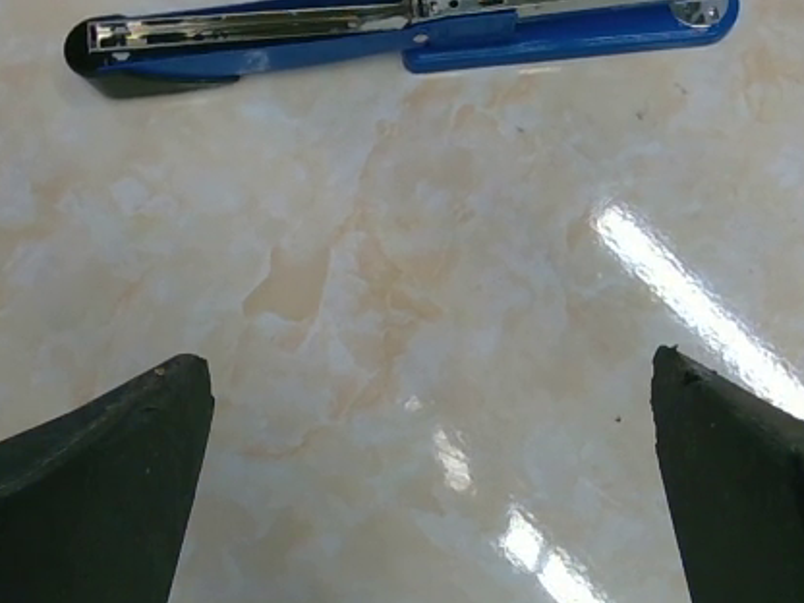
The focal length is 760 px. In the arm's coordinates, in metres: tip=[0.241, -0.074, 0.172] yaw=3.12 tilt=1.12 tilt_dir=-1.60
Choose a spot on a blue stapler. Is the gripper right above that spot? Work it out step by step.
Blue stapler: at (663, 2)
Going straight down, the gripper lands at: (428, 421)
Gap right in the image ≈ 0.103 m
Gap up in the image ≈ 0.178 m
Image right, in the arm's axes = (cos(yaw), sin(yaw)) = (cos(3.12), sin(3.12)) = (-1.000, 0.022)
Image up, in the arm's axes = (-sin(yaw), cos(yaw)) = (-0.022, -1.000)
Move = gap right × image right + gap up × image up = 0.103 × (-1.000, 0.022) + 0.178 × (-0.022, -1.000) = (-0.107, -0.176) m
New position = tip + move = (0.241, -0.074) + (-0.107, -0.176) = (0.134, -0.250) m
Distance to move = √((-0.107)² + (-0.176)²) = 0.206 m
Lined up (within 0.02 m)? 0.206 ≥ 0.02, so no
